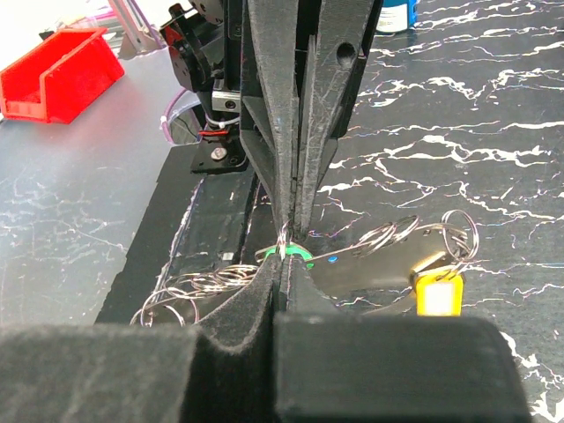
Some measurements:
> how much further back is the surface at (17, 63) compared to the surface at (534, 305)
Measure in mm.
384 mm
> Checking: how far is the surface at (170, 188) from my camera right now? Measure in mm.
451 mm
> How far into the scene is the surface at (480, 162), counting from the camera? Measure in mm.
355 mm
> Tell me how far into the scene the surface at (62, 163) sits, measured from the camera. Measure in mm.
552 mm
> Judging by depth only, is the surface at (183, 154) nearer to the viewer than the surface at (437, 114)?
No
> dist the surface at (480, 162) to the surface at (62, 163)? Measure in mm.
536 mm
